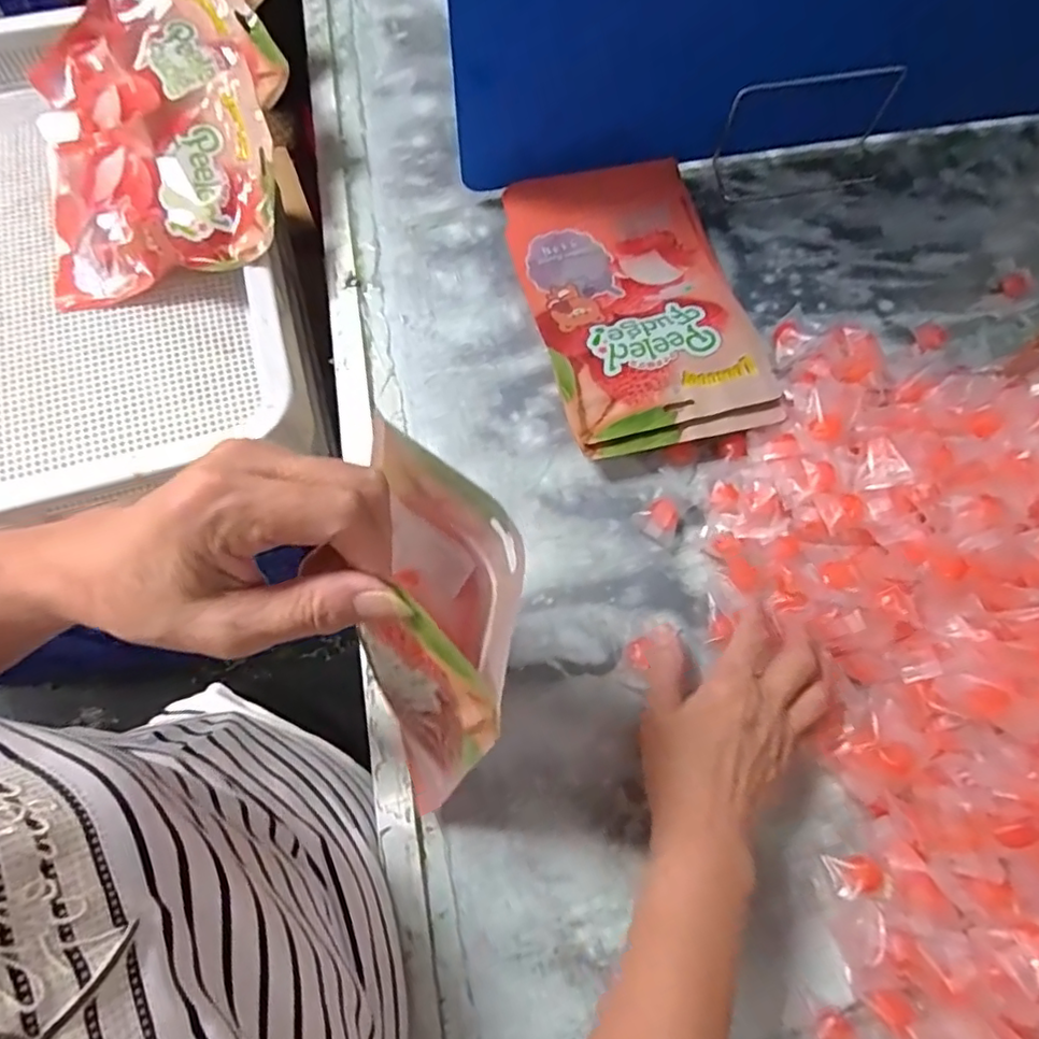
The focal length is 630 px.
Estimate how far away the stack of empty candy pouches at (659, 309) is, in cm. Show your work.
Edge pixels: (592, 171), (688, 442)
True size ≈ 23.3 cm
Apparent size = √((688 − 592)² + (442 − 171)²) = 288 px
Depth = focal length × true size ÷ apparent size = 630 × 23.3 ÷ 288 = 51.0 cm
